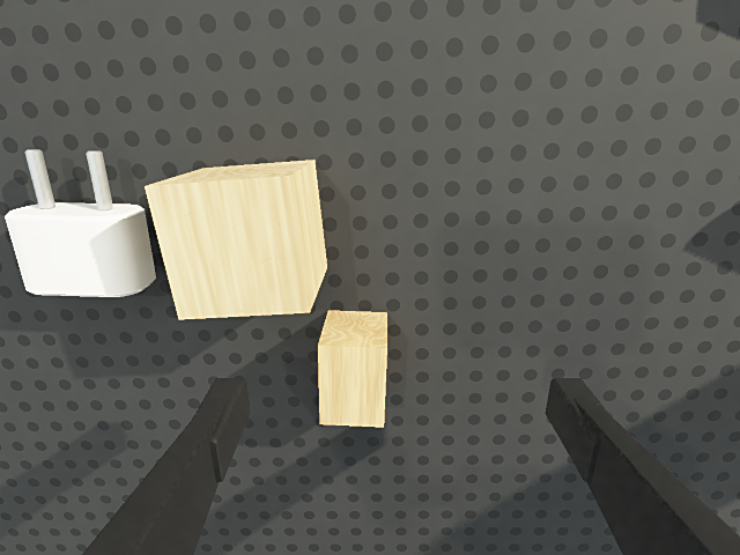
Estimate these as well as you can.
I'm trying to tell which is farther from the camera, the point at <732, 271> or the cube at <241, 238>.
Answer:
The point at <732, 271>.
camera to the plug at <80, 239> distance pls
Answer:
About 13.2 cm.
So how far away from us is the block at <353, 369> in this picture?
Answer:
About 13.9 cm.
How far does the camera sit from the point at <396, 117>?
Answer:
About 13.5 cm.
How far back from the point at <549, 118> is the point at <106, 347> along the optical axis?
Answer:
About 3.6 cm.
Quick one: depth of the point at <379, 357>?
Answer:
About 13.7 cm.
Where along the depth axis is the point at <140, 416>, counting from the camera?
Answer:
About 18.1 cm.
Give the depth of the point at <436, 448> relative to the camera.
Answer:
About 18.1 cm.
